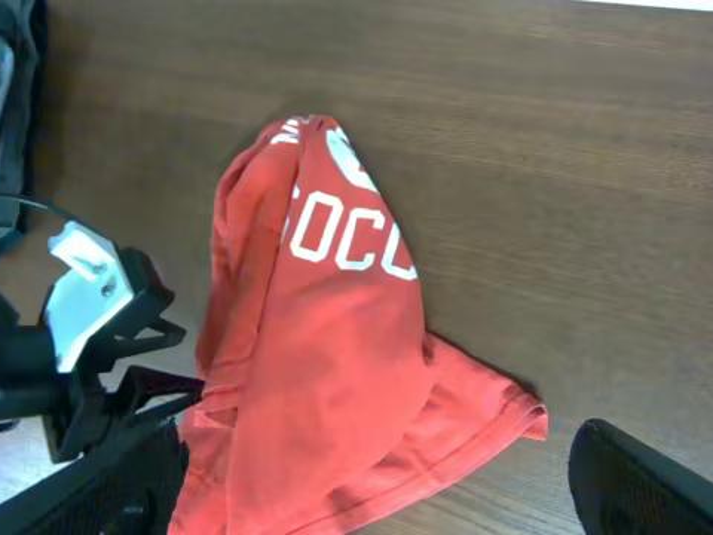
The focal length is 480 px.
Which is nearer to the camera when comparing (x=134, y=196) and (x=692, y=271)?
(x=692, y=271)

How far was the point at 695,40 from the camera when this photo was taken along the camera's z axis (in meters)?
0.352

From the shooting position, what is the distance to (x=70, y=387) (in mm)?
303

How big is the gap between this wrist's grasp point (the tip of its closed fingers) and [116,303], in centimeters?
24.2

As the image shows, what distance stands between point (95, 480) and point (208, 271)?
1.259ft

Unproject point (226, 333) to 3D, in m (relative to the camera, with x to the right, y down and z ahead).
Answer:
(-0.105, 0.054, 0.398)

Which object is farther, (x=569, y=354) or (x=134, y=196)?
(x=134, y=196)

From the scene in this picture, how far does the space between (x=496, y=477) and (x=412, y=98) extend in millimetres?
310

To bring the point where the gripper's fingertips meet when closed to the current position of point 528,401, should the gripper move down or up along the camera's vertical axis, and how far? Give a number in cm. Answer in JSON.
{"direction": "down", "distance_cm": 6.5}

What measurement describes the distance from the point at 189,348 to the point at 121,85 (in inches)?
10.95

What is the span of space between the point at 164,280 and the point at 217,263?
65 millimetres

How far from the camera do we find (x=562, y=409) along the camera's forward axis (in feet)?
1.135

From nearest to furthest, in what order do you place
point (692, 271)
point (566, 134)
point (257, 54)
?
1. point (692, 271)
2. point (566, 134)
3. point (257, 54)

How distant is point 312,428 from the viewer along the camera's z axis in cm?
36.3

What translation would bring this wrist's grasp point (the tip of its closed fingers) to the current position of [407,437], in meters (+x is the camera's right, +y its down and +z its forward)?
(0.036, 0.096, 0.273)

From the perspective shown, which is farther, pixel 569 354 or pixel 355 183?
pixel 355 183

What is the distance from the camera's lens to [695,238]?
1.103 ft

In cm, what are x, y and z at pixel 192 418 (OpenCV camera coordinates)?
(-13.3, 12.3, 39.6)

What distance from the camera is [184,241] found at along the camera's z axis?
0.450 meters

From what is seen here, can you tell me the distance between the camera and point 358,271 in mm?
377

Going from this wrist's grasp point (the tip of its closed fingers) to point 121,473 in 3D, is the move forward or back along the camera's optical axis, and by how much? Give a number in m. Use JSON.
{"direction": "back", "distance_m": 0.020}

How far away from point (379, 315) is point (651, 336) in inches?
7.78

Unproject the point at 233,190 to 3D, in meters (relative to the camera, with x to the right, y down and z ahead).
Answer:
(-0.103, -0.065, 0.411)

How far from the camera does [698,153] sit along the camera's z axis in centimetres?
34.3

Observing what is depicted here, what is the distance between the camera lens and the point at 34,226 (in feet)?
1.642

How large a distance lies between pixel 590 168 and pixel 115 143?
0.441 m

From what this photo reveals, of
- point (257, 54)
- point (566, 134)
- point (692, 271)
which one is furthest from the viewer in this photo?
point (257, 54)
